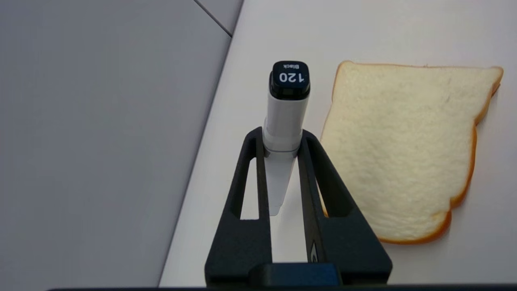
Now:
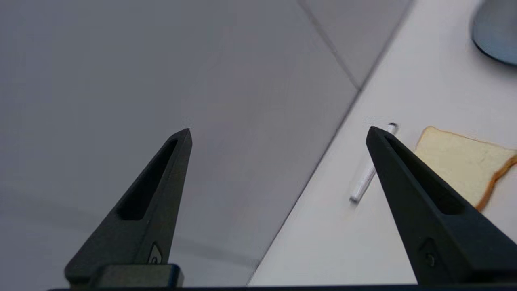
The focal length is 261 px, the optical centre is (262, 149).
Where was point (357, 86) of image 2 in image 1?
[225, 28]
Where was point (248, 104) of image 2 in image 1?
out of view
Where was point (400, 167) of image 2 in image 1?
on the gripper
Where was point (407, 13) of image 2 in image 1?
out of view
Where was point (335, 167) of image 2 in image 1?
[220, 164]
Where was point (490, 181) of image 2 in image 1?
[472, 135]
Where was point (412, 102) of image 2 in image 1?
[308, 33]
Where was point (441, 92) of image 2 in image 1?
[346, 5]
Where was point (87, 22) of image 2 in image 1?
out of view
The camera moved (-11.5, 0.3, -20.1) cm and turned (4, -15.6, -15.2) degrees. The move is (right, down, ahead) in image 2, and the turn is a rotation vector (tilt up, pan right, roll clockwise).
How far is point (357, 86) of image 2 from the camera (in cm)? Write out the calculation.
Same point in image 1: (225, 28)
Lens distortion: small
With the camera's turn undone = (225, 28) rotated by (-4, 15.6, 15.2) degrees = (326, 52)
Disparity in y = 52 - 86 = -34 px
Pixels from centre = 52 - 149 = -97 px
Depth = (focal length · move down - pixels from centre · move ahead) / disparity = (261 · 0.3 - (-97) · (-20.1)) / (-34) = (78.3 - 1949.7) / (-34) = -1871.4 / (-34) = 55.0 cm
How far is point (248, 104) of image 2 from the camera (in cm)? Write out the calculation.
Same point in image 1: out of view, so can't triangulate
Depth ≈ 39.6 cm
